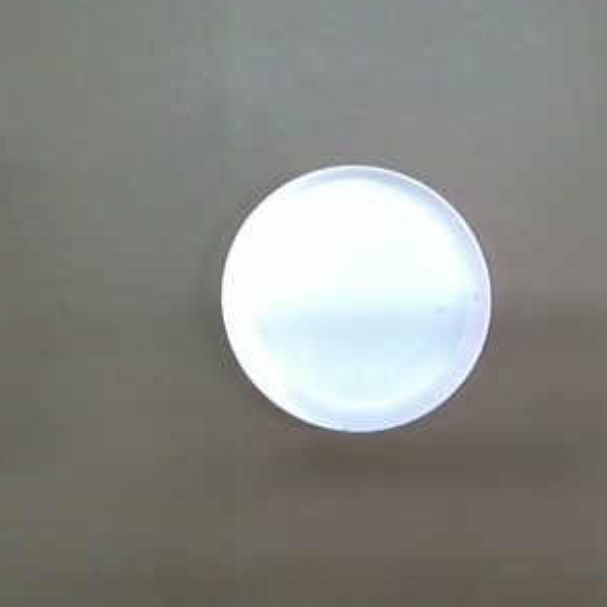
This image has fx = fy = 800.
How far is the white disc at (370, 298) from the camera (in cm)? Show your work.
Actual size ≈ 18.4 cm
Endpoints: (222, 298), (489, 298)
Apparent size = 489 - 222 = 267 px
Depth = focal length · actual size / apparent size = 800 · 18.4 / 267 = 55.1 cm
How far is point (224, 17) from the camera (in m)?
0.508
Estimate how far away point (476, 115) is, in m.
0.530
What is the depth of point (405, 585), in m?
0.631
